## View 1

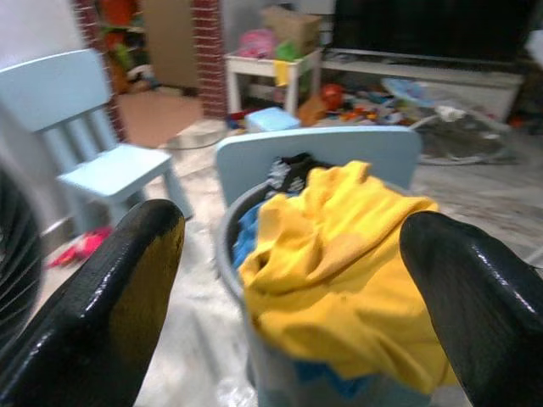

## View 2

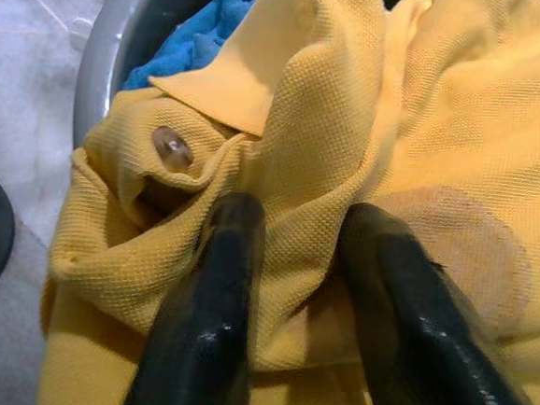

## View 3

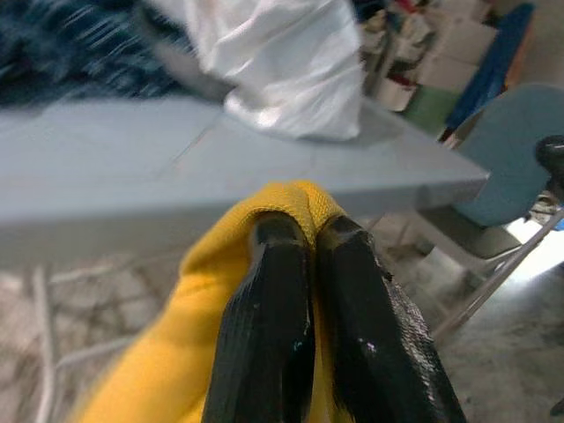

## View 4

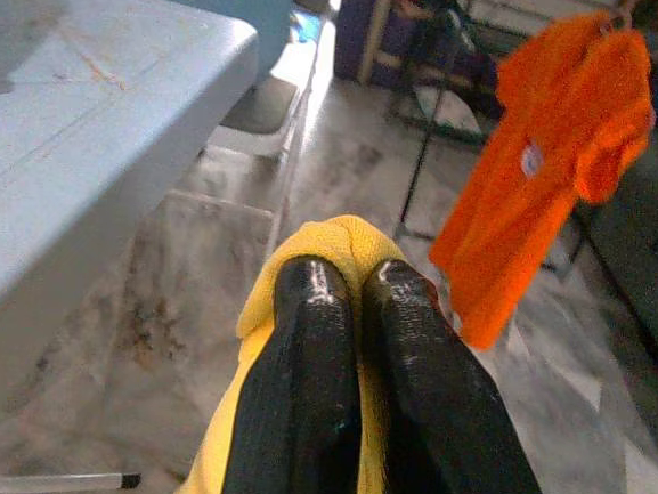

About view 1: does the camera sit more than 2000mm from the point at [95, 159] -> no
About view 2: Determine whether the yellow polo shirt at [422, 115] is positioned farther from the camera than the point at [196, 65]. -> no
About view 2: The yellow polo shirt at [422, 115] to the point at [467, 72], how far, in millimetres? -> roughly 24mm
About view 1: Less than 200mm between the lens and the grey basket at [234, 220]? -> no
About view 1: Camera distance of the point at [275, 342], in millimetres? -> roughly 300mm
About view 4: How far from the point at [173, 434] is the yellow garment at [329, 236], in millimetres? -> roughly 877mm
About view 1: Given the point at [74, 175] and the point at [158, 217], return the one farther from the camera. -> the point at [74, 175]
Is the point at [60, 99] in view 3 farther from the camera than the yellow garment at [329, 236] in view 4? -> yes
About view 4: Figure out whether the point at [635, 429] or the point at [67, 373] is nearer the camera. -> the point at [67, 373]
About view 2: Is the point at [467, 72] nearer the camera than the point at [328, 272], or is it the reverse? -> the point at [328, 272]
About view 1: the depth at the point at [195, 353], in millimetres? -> roughly 956mm
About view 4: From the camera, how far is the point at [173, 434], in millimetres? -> roughly 848mm
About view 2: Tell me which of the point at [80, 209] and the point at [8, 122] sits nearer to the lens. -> the point at [80, 209]
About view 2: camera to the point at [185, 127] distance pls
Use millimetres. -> roughly 107mm
